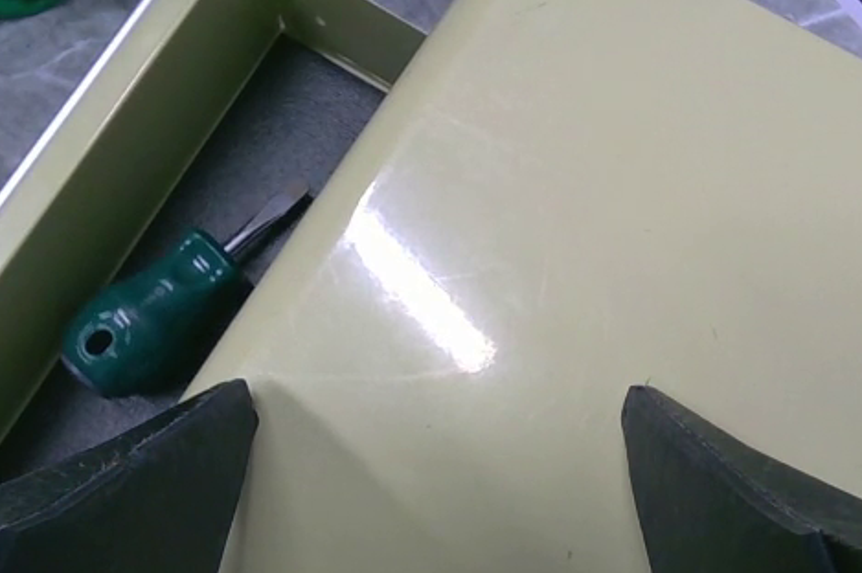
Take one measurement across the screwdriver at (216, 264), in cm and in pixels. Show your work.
Actual span ≈ 9.9 cm
Edges: (83, 381), (306, 186)
Span in pixels = √((306 - 83)² + (381 - 186)²) = 296 px
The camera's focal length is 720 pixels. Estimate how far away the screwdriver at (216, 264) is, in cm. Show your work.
Depth = focal length · actual span / span in pixels = 720 · 9.9 / 296 = 24.1 cm
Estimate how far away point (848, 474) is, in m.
0.148
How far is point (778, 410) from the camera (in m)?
0.150
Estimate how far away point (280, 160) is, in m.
0.267
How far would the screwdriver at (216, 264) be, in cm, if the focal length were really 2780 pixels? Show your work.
Depth = focal length · actual span / span in pixels = 2780 · 9.9 / 296 = 93.0 cm
